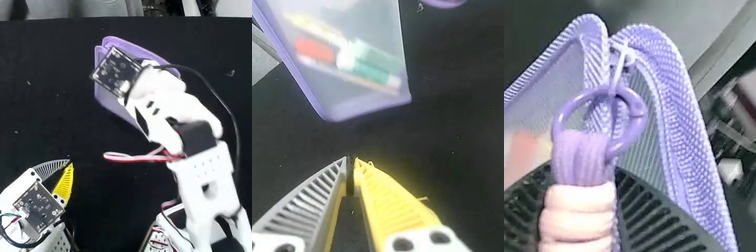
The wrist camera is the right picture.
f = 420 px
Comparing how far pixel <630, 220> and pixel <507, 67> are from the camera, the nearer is pixel <630, 220>.
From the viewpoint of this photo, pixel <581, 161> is 10.5 centimeters away.
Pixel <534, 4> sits 43.8 centimeters from the camera.
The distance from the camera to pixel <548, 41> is 43.0 centimeters.
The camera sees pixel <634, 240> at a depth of 9.9 centimeters.
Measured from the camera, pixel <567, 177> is 10.4 centimeters away.
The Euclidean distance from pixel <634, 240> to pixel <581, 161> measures 2.3 centimeters.
